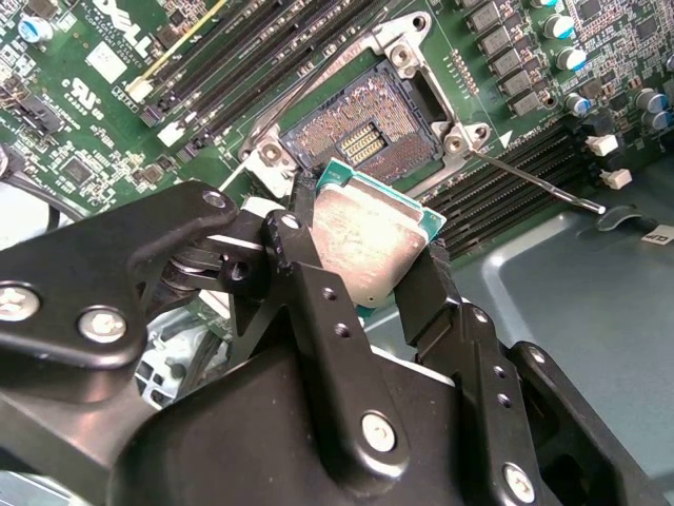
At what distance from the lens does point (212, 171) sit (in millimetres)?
204

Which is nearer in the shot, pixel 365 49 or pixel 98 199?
pixel 365 49

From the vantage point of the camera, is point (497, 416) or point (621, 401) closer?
point (497, 416)

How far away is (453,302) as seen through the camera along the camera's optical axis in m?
0.12

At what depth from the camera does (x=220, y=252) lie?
108mm

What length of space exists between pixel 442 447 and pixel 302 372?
0.096 feet

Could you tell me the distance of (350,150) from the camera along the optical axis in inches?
7.68

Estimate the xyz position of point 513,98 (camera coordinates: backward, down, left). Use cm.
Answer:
(-18.2, -6.7, -7.8)

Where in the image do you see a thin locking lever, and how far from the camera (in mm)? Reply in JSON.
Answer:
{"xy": [537, 181], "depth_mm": 206}

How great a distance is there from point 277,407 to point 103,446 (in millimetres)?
25

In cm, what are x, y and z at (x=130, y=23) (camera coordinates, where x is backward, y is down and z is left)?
(-16.9, -9.3, 8.4)

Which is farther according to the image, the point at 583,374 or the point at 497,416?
the point at 583,374

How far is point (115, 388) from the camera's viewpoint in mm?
61

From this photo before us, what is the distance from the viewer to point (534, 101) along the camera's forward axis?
0.18m

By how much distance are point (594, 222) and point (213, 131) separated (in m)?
0.19

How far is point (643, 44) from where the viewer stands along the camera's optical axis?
6.82 inches

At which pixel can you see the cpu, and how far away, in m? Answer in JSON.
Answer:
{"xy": [369, 238], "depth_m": 0.139}

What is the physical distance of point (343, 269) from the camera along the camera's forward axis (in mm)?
142
